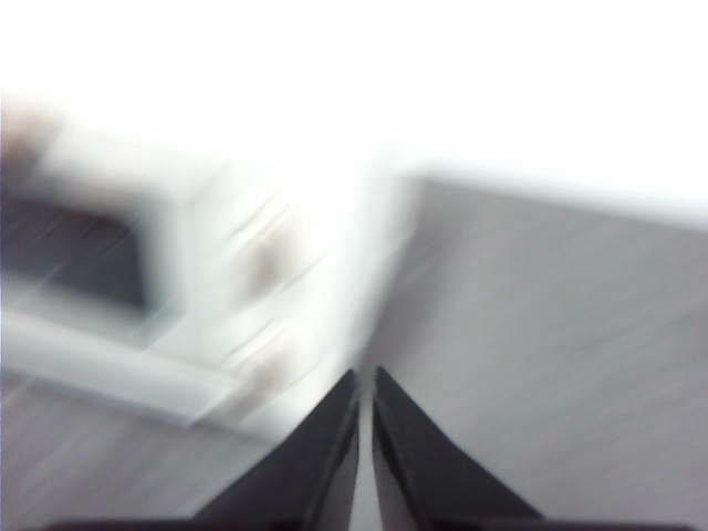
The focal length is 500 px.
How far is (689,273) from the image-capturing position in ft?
1.710

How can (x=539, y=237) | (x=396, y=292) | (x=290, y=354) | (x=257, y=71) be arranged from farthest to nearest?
(x=539, y=237)
(x=396, y=292)
(x=290, y=354)
(x=257, y=71)

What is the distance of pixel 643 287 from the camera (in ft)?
1.625

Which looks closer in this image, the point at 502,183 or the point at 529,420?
the point at 529,420

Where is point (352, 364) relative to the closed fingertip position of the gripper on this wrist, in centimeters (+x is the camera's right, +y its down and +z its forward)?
(-0.9, 4.7, 25.6)

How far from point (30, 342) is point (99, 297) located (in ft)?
0.276

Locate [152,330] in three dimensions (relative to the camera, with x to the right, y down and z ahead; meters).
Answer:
(-0.125, 0.039, 0.298)

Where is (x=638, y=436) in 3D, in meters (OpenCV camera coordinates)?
(0.192, 0.120, 0.349)

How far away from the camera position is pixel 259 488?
7.2 centimetres

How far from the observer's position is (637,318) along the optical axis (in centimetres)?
45.5

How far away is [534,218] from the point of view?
0.582m

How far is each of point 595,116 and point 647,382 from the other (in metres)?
0.356

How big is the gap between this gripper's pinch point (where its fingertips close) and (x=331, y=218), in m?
0.106

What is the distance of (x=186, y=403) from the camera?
31.9 centimetres

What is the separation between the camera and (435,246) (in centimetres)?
51.9

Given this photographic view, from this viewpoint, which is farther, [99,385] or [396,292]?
[396,292]

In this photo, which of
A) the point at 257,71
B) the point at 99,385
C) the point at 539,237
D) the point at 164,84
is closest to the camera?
the point at 164,84

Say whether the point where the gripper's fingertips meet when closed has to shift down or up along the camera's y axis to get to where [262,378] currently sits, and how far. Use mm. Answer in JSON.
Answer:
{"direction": "down", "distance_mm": 37}

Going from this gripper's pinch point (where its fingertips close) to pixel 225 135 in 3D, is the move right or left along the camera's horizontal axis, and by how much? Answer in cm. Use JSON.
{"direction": "left", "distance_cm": 5.8}

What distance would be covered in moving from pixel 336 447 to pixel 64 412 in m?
0.315

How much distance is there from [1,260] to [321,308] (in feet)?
0.680

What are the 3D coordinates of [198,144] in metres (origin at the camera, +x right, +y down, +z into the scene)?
(-0.070, -0.051, 0.212)

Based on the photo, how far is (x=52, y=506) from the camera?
0.277 meters

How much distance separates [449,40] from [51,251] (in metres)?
0.499

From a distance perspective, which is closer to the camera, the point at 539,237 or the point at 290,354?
the point at 290,354

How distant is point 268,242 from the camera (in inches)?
9.07

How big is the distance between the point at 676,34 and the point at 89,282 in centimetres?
61.6
